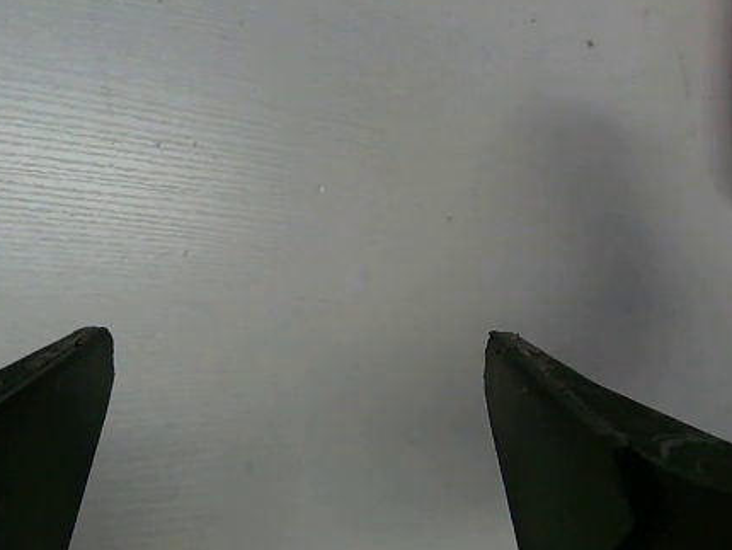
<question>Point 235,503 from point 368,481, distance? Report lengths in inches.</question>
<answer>3.1 inches.</answer>
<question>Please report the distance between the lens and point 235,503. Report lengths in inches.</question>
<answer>13.2 inches.</answer>
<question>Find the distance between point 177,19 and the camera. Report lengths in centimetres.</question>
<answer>32.9 centimetres.</answer>
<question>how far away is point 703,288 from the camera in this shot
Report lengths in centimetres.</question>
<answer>54.5 centimetres.</answer>
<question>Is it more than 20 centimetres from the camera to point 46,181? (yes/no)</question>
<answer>Yes.</answer>
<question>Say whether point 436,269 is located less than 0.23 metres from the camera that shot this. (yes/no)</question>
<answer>No.</answer>
